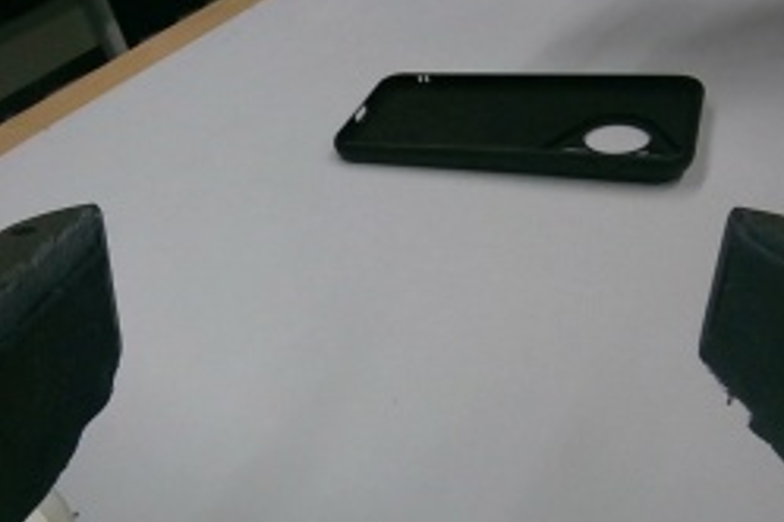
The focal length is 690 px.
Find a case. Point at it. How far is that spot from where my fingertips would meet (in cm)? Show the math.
Where the fingertips would meet: at (394, 238), depth: about 10.8 cm
Case: at (524, 127), depth: about 33.8 cm
Ahead = object depth - fingertip depth = 33.8 - 10.8 = 23.0 cm
Right of the fingertips: about 7.4 cm
Down from the fingertips: about -6.5 cm
Total distance = sqrt(ahead^2 + right^2 + down^2) = sqrt(23.0^2 + 7.4^2 + (-6.5)^2) = 25.0 cm
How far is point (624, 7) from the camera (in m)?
0.43
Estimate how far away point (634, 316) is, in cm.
23.5
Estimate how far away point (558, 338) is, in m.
0.23
